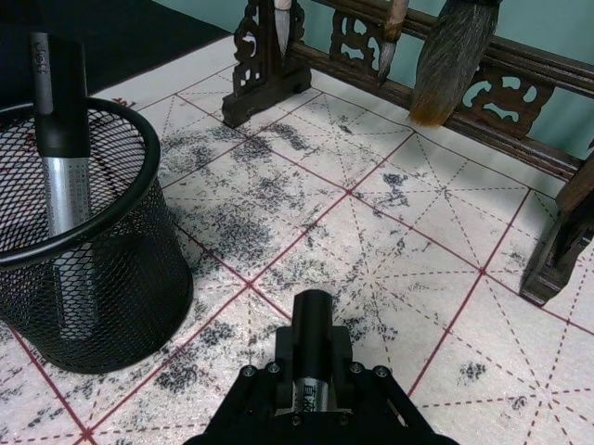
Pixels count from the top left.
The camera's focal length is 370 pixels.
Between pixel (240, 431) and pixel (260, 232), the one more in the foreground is pixel (240, 431).
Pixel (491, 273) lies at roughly 219 mm from the camera.
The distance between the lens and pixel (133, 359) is 172 mm.
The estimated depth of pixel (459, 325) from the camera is 196 mm.
